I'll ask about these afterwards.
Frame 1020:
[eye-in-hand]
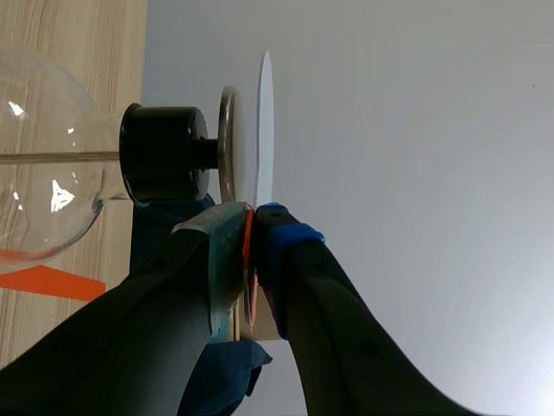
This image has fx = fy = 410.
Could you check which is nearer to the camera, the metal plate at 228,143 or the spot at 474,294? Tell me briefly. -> The metal plate at 228,143, I think.
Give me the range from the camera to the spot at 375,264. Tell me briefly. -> Somewhere near 985 millimetres.
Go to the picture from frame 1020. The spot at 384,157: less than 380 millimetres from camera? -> No
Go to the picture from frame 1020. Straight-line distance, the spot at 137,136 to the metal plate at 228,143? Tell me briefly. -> Best guess: 33 millimetres.
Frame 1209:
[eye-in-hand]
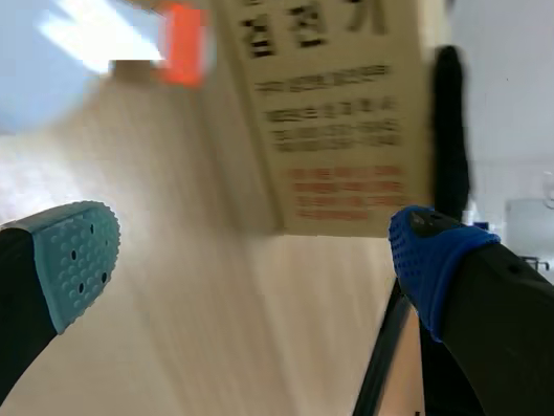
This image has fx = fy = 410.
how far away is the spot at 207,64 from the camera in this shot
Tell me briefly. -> I'd estimate 208 millimetres.
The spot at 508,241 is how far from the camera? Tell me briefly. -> Approximately 2323 millimetres.
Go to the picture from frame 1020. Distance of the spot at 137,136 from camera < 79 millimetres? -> No
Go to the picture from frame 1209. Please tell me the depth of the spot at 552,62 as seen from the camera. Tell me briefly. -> Approximately 1399 millimetres.
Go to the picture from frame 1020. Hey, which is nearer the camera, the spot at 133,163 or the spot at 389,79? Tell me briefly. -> Should be the spot at 133,163.
